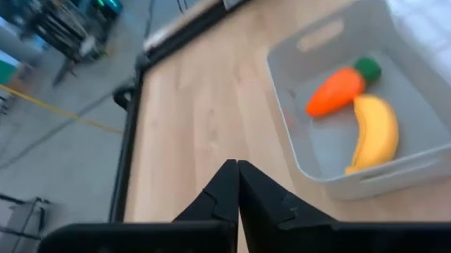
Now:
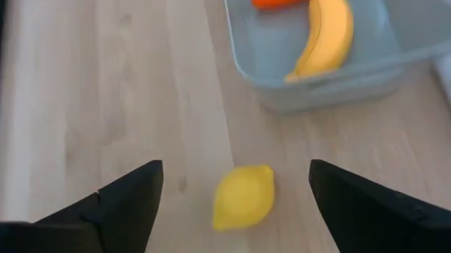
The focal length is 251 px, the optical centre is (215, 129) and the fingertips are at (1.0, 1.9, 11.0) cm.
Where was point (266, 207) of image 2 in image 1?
out of view
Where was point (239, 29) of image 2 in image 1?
[300, 134]
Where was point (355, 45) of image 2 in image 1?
[404, 135]
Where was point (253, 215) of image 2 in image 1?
out of view
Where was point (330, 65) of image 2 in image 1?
[381, 157]
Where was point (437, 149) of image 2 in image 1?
out of view
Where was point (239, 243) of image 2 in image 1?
out of view
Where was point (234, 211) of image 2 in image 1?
out of view
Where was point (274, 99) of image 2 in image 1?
[338, 190]
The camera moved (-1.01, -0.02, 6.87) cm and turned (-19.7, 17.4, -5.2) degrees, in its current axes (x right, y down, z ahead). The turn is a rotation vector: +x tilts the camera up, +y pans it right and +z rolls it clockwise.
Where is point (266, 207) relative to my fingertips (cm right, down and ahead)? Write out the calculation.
Match in image 1: out of view, so can't triangulate
Depth ~ 18.3 cm
Right of the camera = (x - centre x) * depth / focal length = (266 - 215) * 18.3 / 251 = 3.7 cm
Down from the camera = (y - centre y) * depth / focal length = (207 - 129) * 18.3 / 251 = 5.7 cm
Offset = (right, down, depth) - fingertips = (3.7, 5.7, 18.3) - (1.0, 1.9, 11.0) = (2.7, 3.8, 7.3) cm
Between the fingers? no
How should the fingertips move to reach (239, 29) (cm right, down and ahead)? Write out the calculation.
Match in image 1: (300, 134)
Lens distortion: small
Without the rotation = (300, 134) rotated by (19.7, -17.4, 5.2) degrees = (225, 51)
Parallax in y = 51 - 29 = 22 px
Pixels from centre = 51 - 129 = -78 px
Depth = (focal length * move down - pixels from centre * move ahead) / parallax = (251 * (-0.02) - (-78) * 6.87) / 22 = (-5.02 - (-535.86)) / 22 = 530.84 / 22 = 24.1 cm
Right of the camera = (x - centre x) * depth / focal length = (239 - 215) * 24.1 / 251 = 2.3 cm
Down from the camera = (y - centre y) * depth / focal length = (29 - 129) * 24.1 / 251 = -9.6 cm
Offset = (right, down, depth) - fingertips = (2.3, -9.6, 24.1) - (1.0, 1.9, 11.0) = (1.3, -11.5, 13.1) cm
Between the fingers? no
